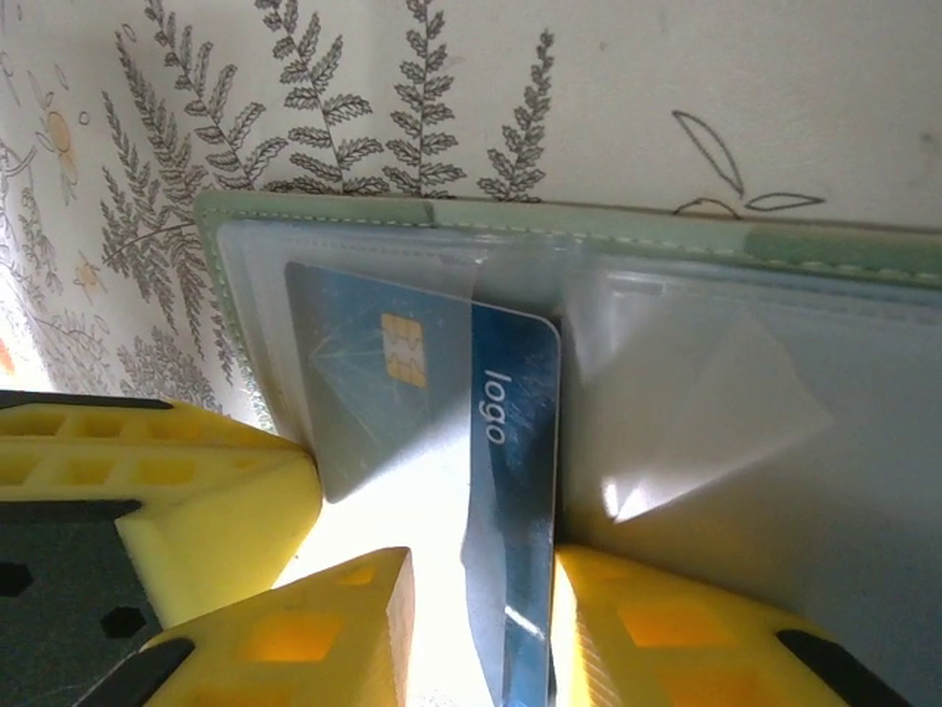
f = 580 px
The straight-line distance between the gripper tips and the blue card at column 515, row 427 is 1in.
